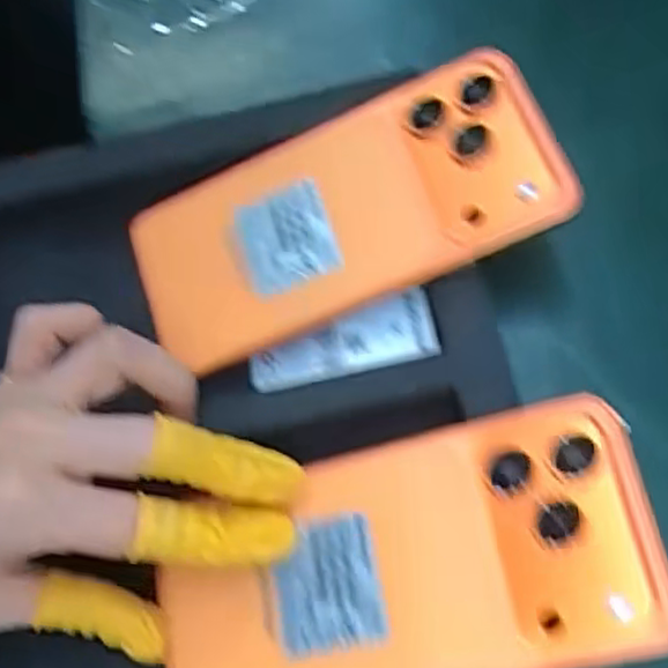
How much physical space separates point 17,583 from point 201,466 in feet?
0.224

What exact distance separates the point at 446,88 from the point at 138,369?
15.2 centimetres

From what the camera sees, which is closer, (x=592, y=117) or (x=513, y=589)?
(x=513, y=589)

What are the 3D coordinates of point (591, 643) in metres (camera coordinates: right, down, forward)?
(0.076, 0.091, 0.233)

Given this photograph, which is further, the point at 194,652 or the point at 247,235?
the point at 247,235

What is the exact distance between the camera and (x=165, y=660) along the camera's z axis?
0.865 ft

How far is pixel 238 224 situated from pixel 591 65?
309 millimetres

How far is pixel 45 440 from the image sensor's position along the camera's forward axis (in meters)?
0.242

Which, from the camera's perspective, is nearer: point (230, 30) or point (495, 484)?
point (495, 484)

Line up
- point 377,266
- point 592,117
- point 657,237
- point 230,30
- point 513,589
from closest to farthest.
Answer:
point 513,589, point 377,266, point 230,30, point 592,117, point 657,237

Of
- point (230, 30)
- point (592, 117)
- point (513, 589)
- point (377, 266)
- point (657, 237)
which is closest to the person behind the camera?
point (513, 589)

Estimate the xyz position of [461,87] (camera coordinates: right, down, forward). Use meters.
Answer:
(0.048, -0.093, 0.291)

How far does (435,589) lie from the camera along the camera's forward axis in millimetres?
252

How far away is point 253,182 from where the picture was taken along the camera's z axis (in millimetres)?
306

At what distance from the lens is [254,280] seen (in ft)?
0.978

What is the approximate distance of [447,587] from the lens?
251 millimetres

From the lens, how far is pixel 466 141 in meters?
0.286

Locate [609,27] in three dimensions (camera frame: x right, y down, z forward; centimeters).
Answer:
(17.1, -19.1, 47.9)

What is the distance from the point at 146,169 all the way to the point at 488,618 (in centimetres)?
20.7

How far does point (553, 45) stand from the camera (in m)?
0.456

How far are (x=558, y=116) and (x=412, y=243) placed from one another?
0.940 ft

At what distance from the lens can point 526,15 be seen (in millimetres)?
426

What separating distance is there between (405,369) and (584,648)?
10.6 cm
